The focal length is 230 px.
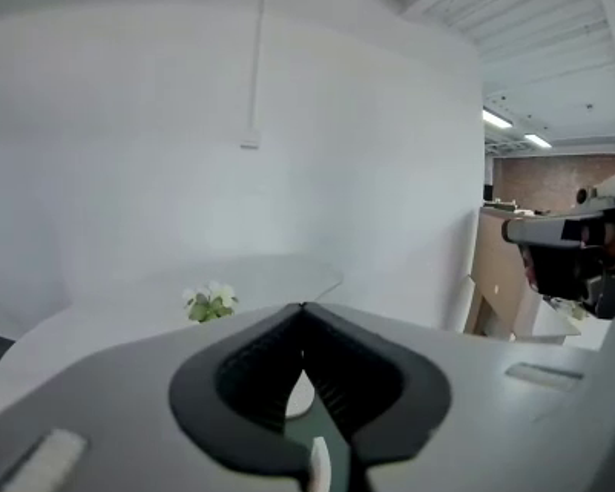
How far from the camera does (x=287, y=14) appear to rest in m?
0.863

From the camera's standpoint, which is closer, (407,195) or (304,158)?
(304,158)

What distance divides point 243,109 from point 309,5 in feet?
2.631

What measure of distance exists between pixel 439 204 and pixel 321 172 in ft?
3.242

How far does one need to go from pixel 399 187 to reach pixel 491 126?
15.963ft

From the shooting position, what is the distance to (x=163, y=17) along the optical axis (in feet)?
2.185

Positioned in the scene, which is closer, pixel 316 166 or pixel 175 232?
pixel 175 232

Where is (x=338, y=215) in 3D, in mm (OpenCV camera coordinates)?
(171, -168, 1271)

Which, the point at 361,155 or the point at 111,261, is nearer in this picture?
the point at 111,261

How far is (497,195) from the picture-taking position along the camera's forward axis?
20.156ft

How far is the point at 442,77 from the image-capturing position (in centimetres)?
133.5

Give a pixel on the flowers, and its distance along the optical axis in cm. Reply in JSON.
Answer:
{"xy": [212, 302], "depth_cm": 46.2}

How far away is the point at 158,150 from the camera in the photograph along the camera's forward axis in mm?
875

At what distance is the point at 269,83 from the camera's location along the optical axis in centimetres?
95.5

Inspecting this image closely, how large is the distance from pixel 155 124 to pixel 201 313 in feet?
2.992

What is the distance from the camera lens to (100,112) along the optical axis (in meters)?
0.720

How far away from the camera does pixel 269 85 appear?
3.141 feet

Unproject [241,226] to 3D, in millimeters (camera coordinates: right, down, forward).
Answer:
(-321, -91, 1099)
